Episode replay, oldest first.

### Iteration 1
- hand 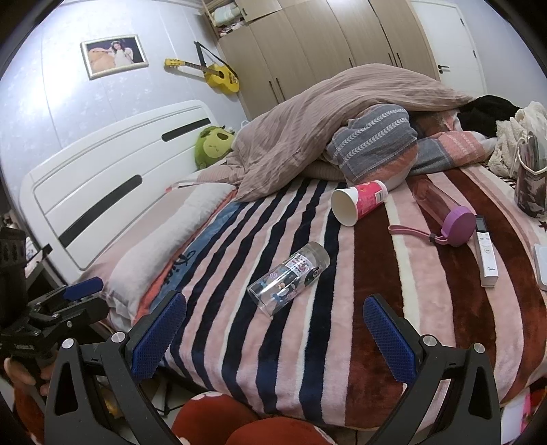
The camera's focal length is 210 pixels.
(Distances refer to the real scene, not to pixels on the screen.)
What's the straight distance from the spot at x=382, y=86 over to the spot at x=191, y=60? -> 171.1 centimeters
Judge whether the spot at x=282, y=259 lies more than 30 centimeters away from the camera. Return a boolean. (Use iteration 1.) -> True
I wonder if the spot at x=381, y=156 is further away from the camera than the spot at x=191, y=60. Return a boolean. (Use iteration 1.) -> False

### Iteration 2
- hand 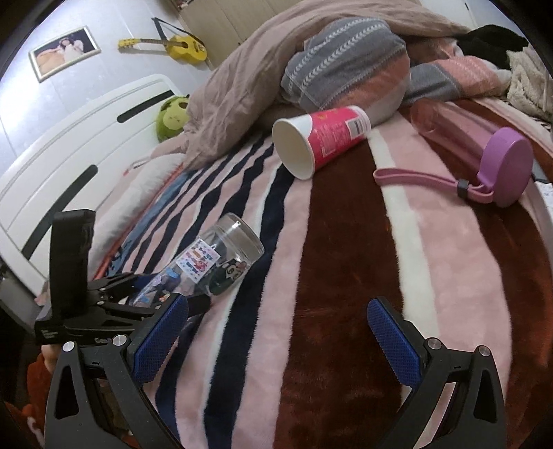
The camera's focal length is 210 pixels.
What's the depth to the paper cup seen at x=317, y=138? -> 21.4 centimeters
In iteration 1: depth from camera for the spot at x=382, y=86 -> 50.5 centimeters
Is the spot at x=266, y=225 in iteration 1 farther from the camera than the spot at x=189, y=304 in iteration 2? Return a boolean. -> True

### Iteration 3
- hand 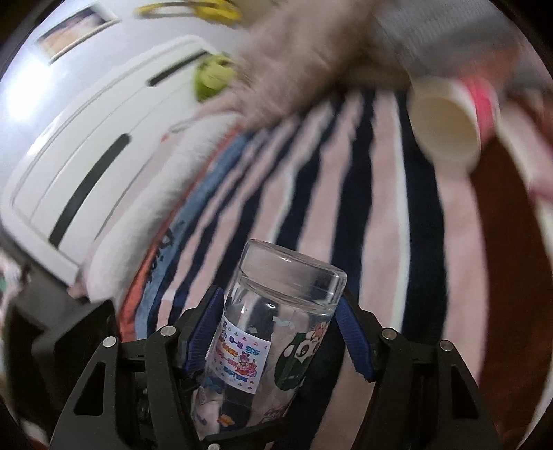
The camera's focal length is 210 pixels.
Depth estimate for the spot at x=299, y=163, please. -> 28.9 centimeters
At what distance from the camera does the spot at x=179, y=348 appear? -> 6.6 centimeters
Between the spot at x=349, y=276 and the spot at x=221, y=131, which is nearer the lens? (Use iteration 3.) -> The spot at x=349, y=276
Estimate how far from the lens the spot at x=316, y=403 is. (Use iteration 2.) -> 9.5 centimeters
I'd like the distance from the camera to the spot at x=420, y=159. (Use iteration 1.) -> 48.3 centimeters
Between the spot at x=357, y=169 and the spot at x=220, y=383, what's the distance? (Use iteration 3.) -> 23.5 centimeters
